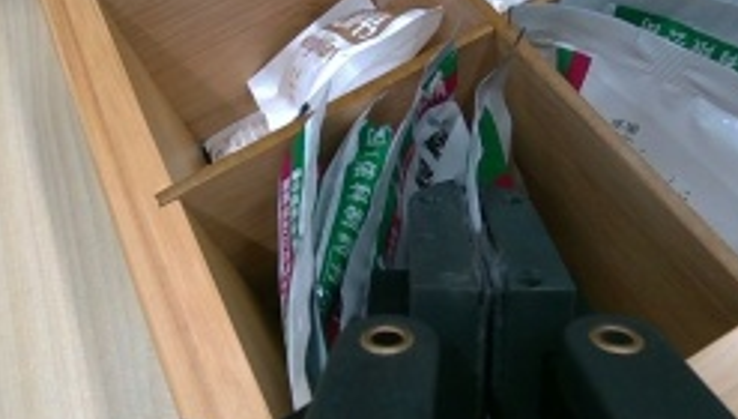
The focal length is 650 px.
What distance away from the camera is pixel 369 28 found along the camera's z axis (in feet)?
0.49

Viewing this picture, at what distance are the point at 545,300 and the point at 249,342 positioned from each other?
0.05 metres

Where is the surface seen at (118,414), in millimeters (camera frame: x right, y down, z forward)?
(-66, 55, 178)

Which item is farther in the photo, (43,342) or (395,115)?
(43,342)

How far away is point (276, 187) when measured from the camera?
0.12 m

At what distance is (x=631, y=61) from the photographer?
117 millimetres

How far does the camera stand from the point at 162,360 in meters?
0.10

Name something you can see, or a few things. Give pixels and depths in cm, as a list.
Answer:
- upright sachets (354, 205): 10.7 cm

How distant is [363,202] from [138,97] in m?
0.06

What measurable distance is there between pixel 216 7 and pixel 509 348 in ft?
0.43

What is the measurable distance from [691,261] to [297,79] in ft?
0.33

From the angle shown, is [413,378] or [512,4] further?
[512,4]

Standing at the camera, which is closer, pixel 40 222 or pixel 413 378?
pixel 413 378

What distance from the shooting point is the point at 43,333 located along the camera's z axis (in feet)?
0.64

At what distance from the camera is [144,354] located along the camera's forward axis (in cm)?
18.6

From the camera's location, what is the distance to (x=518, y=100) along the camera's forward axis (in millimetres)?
124

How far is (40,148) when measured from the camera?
0.765ft

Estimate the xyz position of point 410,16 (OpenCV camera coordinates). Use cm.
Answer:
(0.9, -4.3, 14.2)
